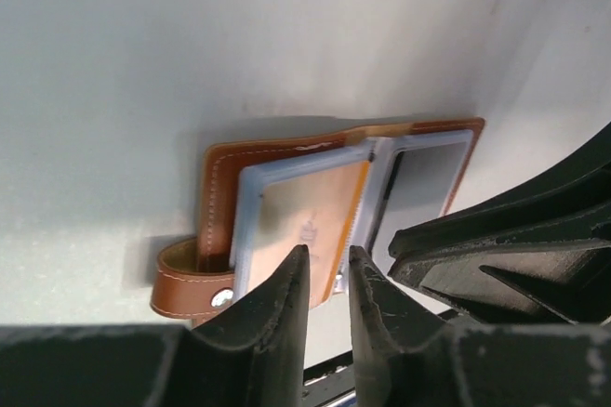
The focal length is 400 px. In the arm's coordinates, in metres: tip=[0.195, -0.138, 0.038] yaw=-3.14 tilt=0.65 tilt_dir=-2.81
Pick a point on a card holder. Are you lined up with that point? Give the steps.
Card holder: at (194, 281)
Spot straight below the gripper: (301, 226)
Gap right in the picture ≈ -0.045 m
Gap up in the picture ≈ -0.004 m
Picture right, in the arm's axes = (cos(yaw), sin(yaw)) = (cos(-3.14), sin(-3.14)) = (-1.000, -0.002)
Picture up, in the arm's axes = (-sin(yaw), cos(yaw)) = (0.002, -1.000)
Move = gap right * picture right + gap up * picture up = -0.045 * (-1.000, -0.002) + (-0.004) * (0.002, -1.000) = (0.045, 0.004) m
New position = tip + move = (0.195, -0.138) + (0.045, 0.004) = (0.240, -0.134) m
Distance to move = sqrt(0.045^2 + 0.004^2) = 0.045 m
Lined up (within 0.02 m)? 0.045 >= 0.02, so no
